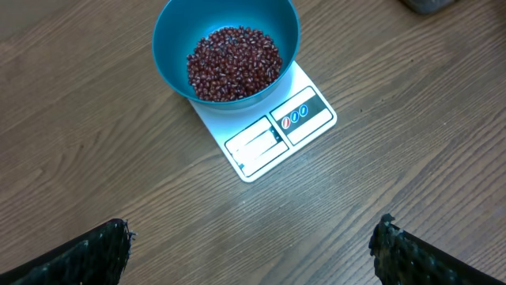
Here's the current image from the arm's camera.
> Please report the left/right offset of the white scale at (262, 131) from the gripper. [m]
Right: 0.012 meters.
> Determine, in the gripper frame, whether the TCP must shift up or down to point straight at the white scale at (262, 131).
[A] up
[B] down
B
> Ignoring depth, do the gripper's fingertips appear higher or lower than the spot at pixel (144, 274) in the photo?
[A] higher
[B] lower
A
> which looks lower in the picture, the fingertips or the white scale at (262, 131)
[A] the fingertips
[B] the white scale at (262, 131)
A
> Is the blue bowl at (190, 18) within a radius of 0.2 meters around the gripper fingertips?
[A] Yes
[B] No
B
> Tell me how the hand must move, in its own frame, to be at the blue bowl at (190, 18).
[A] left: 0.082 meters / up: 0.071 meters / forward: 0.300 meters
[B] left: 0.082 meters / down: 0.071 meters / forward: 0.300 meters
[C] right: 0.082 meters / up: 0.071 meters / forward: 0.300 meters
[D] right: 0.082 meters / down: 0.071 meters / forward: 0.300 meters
A
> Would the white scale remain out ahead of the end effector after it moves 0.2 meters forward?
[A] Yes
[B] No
A
